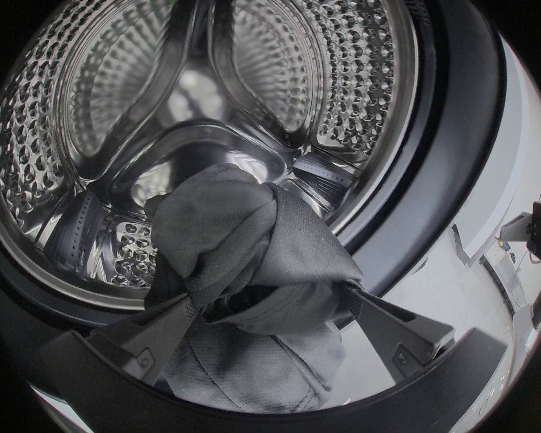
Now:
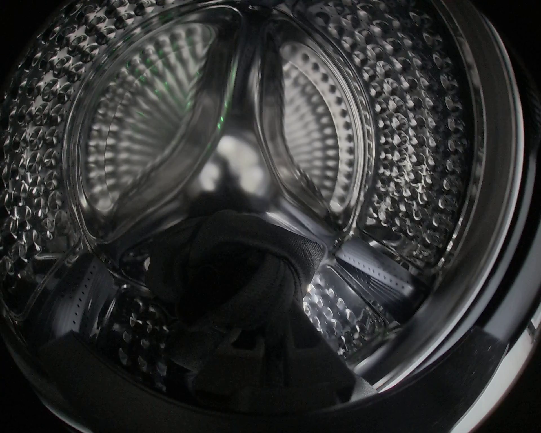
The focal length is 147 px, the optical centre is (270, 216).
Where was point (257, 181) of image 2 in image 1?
[216, 107]
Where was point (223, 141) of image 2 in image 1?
[185, 76]
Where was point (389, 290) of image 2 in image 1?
[333, 185]
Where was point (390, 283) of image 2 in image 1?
[335, 180]
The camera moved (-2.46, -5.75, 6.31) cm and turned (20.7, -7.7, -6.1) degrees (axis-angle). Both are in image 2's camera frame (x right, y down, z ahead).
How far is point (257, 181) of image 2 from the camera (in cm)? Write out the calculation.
In image 1: (216, 107)
Lens distortion: too large to triangulate
Depth ≈ 17.0 cm
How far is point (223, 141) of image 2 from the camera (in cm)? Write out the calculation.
In image 1: (185, 76)
Lens distortion: too large to triangulate
Depth ≈ 13.8 cm
